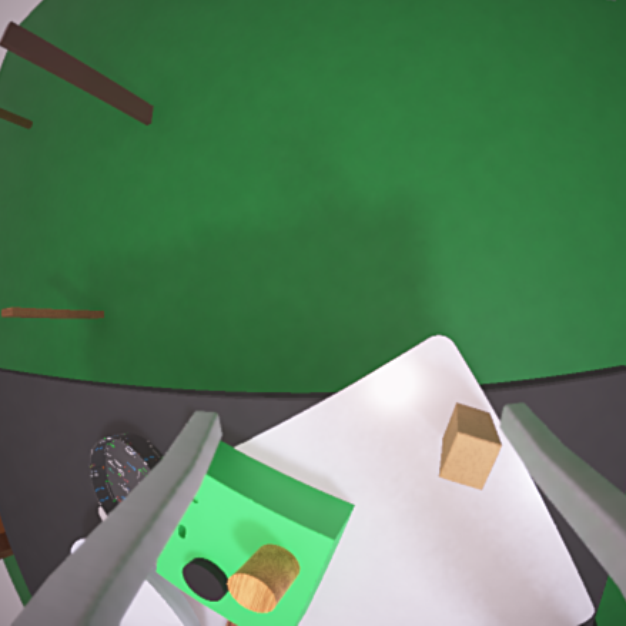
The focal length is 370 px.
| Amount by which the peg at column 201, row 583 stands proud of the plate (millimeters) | 13 mm |
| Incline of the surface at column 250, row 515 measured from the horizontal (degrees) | 0° |
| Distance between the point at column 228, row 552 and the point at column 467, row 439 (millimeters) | 231 mm |
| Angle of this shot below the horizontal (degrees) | 69° |
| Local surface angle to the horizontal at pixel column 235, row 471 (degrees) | 90° |
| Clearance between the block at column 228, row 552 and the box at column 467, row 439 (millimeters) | 101 mm |
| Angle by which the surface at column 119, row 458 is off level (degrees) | 0° |
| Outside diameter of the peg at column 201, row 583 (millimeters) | 47 mm |
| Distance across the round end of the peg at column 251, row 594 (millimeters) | 40 mm |
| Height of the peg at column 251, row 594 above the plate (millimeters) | 46 mm |
